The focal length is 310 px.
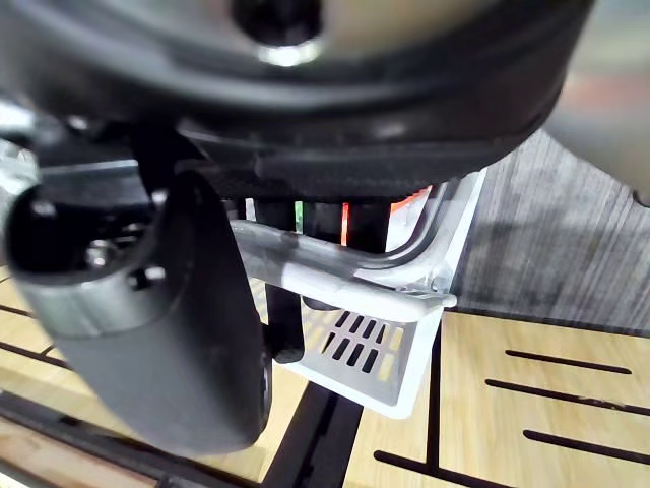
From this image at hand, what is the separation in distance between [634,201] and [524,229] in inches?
7.86

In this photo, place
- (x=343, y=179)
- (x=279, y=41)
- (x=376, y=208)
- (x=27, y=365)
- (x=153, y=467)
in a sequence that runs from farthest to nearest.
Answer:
1. (x=27, y=365)
2. (x=153, y=467)
3. (x=376, y=208)
4. (x=343, y=179)
5. (x=279, y=41)

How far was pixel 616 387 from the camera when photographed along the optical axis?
460 millimetres

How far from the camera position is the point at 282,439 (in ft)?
1.373

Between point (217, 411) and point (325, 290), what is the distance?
0.041m

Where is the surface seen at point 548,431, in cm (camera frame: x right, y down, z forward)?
(30.0, 25.1, 41.7)

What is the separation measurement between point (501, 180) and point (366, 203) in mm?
705

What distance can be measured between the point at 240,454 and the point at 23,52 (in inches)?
18.48

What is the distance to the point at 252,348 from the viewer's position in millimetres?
76

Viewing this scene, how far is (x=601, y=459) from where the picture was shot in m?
0.378

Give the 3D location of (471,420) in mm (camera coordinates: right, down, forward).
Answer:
(203, 246, 439)

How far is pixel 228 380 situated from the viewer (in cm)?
6.8

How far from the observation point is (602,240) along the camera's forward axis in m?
0.665

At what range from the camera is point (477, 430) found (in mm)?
427

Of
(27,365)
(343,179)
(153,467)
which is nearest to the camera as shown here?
(343,179)

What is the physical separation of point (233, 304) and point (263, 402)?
0.038 metres

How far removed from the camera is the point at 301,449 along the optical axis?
1.340ft

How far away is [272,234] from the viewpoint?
0.102 m

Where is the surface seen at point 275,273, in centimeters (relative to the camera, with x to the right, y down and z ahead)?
(-1.8, 0.8, 10.1)

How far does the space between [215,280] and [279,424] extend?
44.9 cm

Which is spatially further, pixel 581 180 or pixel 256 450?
pixel 581 180

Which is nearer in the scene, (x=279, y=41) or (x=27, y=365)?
(x=279, y=41)
